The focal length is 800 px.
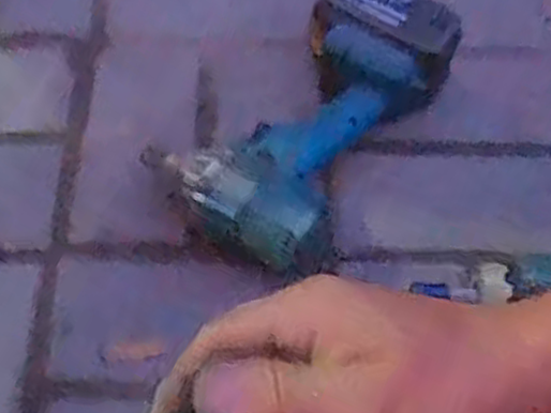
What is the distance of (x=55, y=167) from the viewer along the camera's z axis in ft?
1.999

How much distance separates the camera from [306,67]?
661 millimetres

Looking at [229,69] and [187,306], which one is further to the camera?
[229,69]

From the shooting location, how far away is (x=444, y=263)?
22.96 inches

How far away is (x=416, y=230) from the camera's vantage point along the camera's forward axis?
23.26 inches

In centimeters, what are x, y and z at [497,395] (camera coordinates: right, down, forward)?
(7.4, 6.3, 26.6)

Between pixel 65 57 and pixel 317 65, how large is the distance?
8.15 inches

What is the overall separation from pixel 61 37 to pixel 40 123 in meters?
0.096

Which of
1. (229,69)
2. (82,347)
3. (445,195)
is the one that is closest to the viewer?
(82,347)

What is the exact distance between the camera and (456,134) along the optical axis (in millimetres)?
640

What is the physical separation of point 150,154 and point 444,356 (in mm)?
377

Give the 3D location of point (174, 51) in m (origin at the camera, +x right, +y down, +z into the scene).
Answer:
(-0.085, -0.131, 0.680)

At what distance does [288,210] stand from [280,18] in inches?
8.41

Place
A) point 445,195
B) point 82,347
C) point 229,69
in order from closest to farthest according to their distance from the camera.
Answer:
1. point 82,347
2. point 445,195
3. point 229,69

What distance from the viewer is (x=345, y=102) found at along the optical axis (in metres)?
0.638

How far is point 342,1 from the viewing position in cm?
61.4

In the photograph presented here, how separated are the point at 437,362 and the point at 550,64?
48.7 centimetres

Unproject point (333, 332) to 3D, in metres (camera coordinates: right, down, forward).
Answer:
(0.020, 0.043, 0.273)

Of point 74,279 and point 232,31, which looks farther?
point 232,31

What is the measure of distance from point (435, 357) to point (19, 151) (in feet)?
1.439

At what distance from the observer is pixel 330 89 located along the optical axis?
2.114 feet

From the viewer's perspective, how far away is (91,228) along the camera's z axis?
58.8 cm
